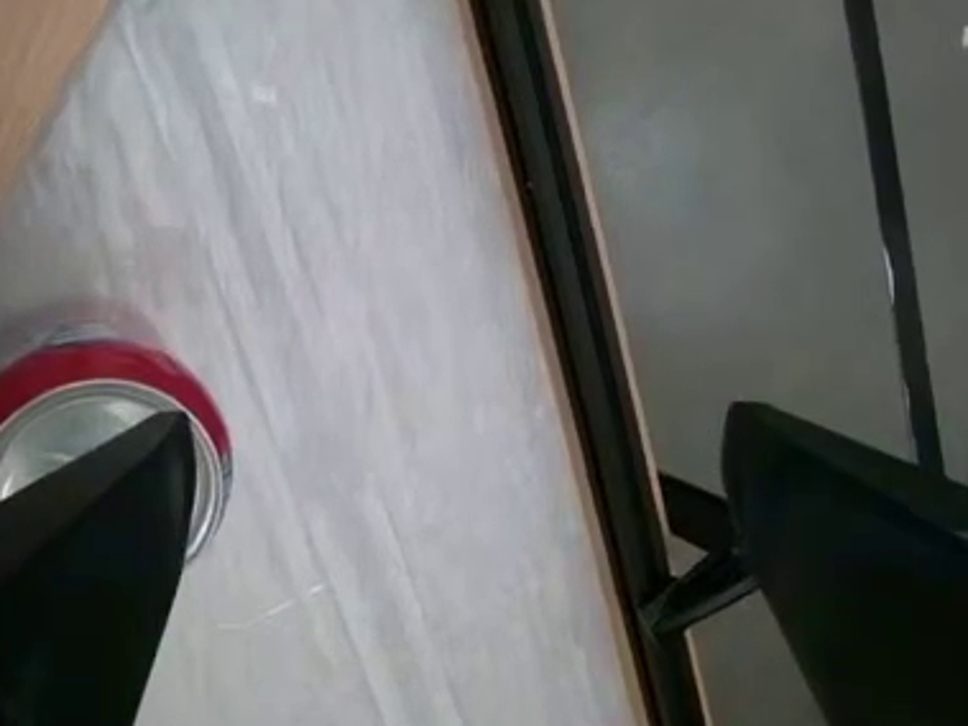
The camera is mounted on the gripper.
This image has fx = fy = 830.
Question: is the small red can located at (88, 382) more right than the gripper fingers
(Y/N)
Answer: N.

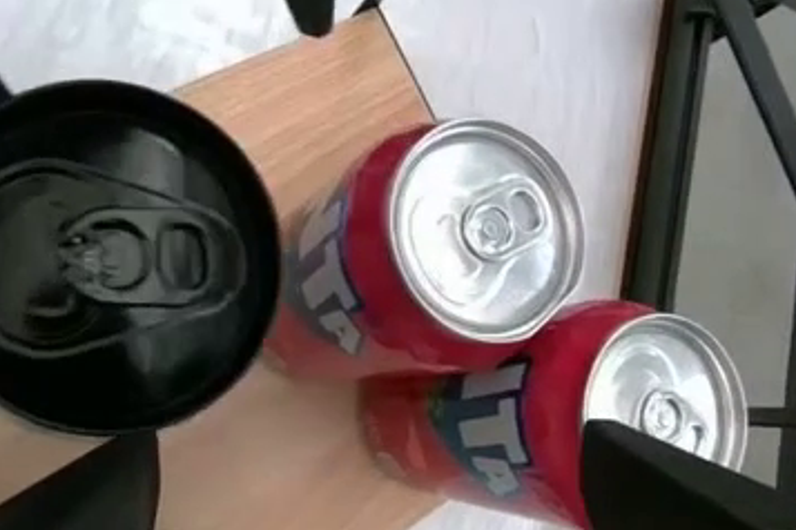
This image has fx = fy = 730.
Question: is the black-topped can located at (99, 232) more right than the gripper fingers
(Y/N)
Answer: N.

